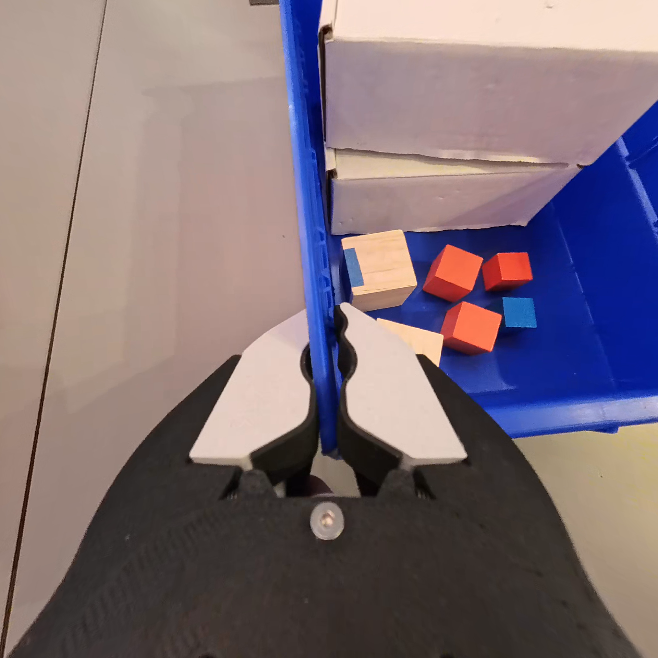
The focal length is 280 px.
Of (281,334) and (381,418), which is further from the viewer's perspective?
(281,334)

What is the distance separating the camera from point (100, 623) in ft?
0.126

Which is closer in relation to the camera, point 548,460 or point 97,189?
point 548,460

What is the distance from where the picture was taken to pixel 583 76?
4.72 inches

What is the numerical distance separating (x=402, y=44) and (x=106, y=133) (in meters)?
0.265

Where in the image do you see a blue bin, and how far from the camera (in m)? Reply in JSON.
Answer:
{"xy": [313, 249], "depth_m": 0.112}

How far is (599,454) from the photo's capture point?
0.586 feet

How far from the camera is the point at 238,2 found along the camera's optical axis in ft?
0.911

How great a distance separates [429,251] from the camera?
0.209m

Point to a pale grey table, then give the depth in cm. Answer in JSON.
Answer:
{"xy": [178, 213], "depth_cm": 22.2}

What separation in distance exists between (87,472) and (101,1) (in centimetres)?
44.3

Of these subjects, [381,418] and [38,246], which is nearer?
[381,418]

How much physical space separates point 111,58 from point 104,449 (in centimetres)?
34.9

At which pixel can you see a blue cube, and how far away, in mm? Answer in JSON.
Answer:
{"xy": [519, 313], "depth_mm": 182}

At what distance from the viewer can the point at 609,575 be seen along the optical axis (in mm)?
163

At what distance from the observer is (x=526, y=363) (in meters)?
0.190

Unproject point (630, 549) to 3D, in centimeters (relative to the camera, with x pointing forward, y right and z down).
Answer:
(16.6, 18.1, 13.3)

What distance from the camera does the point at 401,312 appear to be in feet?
0.644

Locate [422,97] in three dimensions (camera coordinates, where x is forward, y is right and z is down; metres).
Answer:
(0.131, 0.044, -0.110)

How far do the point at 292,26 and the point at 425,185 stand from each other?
103mm
